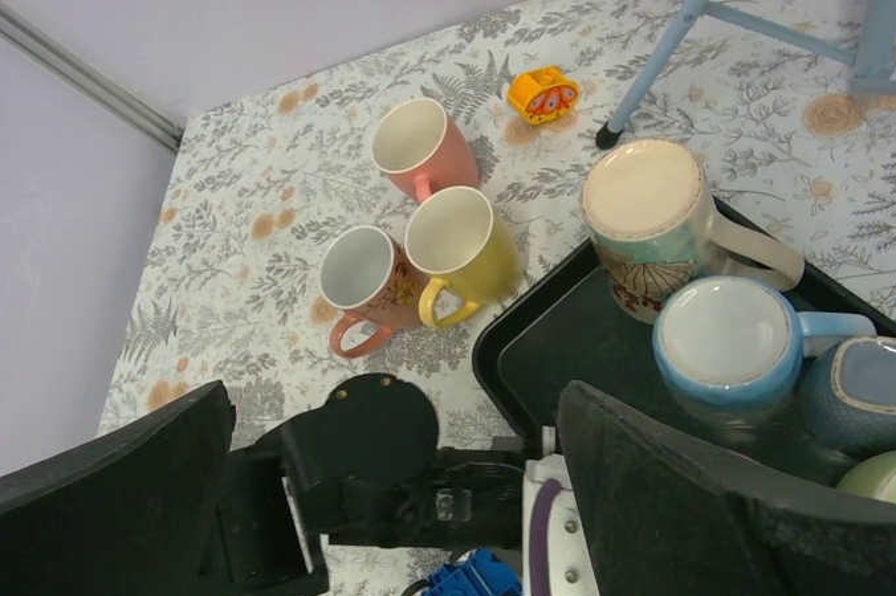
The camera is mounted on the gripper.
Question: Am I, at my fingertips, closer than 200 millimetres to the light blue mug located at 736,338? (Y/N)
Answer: N.

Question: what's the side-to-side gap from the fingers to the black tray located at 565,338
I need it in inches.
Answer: Estimate: 5.8 inches right.

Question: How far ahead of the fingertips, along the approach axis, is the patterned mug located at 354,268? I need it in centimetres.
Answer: Still 30.8 centimetres.

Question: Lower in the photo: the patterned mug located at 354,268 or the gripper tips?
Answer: In the photo, the gripper tips appear lower than the patterned mug located at 354,268.

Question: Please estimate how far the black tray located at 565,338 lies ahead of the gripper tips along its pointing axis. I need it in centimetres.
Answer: Close to 22.8 centimetres.

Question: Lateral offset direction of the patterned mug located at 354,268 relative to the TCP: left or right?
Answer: Left, I think.

